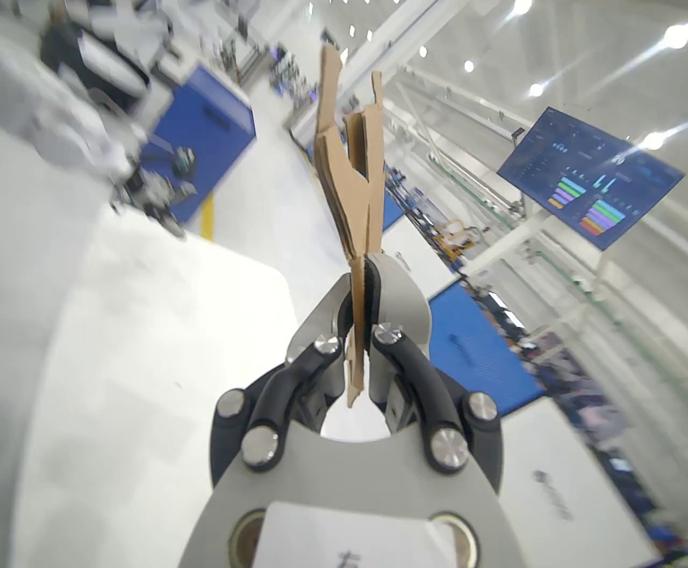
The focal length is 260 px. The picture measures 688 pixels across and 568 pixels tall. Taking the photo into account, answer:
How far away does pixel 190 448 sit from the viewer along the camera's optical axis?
1.466 feet

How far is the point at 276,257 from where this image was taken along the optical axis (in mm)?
2626

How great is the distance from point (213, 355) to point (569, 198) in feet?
13.162

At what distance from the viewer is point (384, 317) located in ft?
0.320

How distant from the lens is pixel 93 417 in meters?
0.360

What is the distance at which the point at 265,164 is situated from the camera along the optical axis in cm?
426.3

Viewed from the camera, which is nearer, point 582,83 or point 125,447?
point 125,447

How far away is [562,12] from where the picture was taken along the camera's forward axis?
303.0 cm

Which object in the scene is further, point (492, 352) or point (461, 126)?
point (461, 126)

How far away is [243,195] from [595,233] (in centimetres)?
405.5

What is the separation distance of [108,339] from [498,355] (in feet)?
10.615

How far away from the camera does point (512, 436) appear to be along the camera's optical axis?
2.203m

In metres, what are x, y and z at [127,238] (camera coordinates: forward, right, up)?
(0.603, -0.565, 0.083)

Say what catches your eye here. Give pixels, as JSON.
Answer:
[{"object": "carton", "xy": [348, 177]}]

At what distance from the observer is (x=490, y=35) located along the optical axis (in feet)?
13.364

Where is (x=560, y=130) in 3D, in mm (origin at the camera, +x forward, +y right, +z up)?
(3239, 2615, 1796)

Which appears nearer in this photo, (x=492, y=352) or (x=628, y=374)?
(x=492, y=352)

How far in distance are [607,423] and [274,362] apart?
539.3cm
